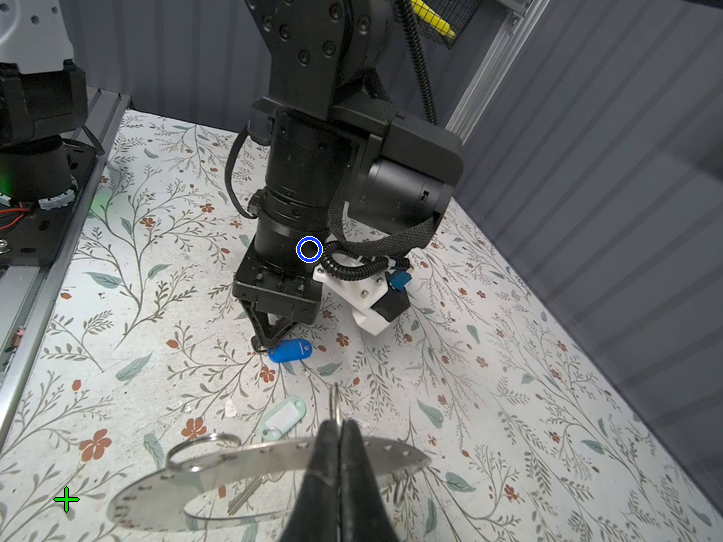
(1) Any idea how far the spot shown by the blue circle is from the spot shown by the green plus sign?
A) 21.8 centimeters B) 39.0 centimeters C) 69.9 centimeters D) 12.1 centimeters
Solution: A
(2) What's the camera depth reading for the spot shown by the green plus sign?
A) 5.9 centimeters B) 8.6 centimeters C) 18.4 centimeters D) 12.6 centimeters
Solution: C
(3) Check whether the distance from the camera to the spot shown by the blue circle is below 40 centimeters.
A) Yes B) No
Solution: A
